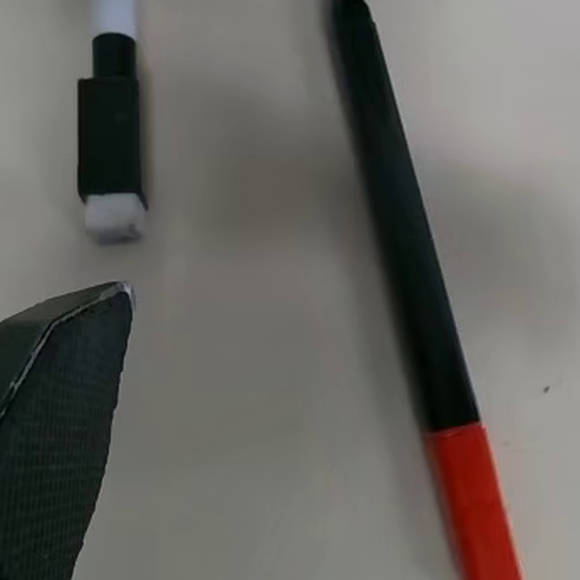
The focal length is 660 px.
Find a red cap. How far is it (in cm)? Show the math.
Position in the image: (461, 451)
Edge pixels: (452, 533), (506, 520)
Apparent size = √((506 − 452)² + (533 − 520)²) = 56 px
True size ≈ 1.0 cm
Depth = focal length × true size ÷ apparent size = 660 × 1.0 ÷ 56 = 11.8 cm
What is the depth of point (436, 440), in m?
0.123
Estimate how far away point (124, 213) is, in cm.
12.1
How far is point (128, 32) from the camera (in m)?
0.131
